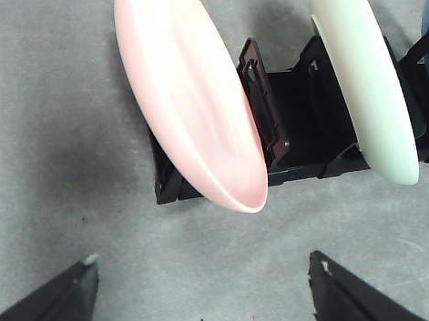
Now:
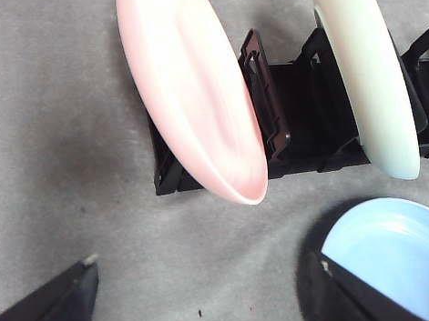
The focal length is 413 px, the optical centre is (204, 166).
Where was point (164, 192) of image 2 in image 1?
[165, 201]
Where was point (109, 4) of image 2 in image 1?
[108, 15]
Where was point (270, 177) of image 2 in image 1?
[271, 185]
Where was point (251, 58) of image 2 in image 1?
[250, 67]
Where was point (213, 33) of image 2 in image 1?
[211, 42]
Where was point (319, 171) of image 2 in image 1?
[319, 177]
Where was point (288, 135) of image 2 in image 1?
[287, 143]
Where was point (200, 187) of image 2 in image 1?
[200, 195]
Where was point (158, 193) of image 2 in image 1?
[158, 202]
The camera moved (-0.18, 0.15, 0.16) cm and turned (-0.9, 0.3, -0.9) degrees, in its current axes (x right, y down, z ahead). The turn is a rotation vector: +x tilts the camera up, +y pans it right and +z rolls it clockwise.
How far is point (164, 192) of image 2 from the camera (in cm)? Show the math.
Same point in image 1: (165, 201)
Lens distortion: small
Corrected for the turn = (165, 201) rotated by (0.9, -0.3, 0.9) degrees = (162, 194)
Disparity in x = 162 - 164 = -2 px, too small to triangulate
Depth ~ 35.2 cm
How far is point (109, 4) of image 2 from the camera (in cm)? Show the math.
Same point in image 1: (108, 15)
Lens distortion: small
Corrected for the turn = (108, 15) rotated by (0.9, -0.3, 0.9) degrees = (108, 6)
Disparity in y = 6 - 4 = 2 px, too small to triangulate
Depth ~ 41.7 cm
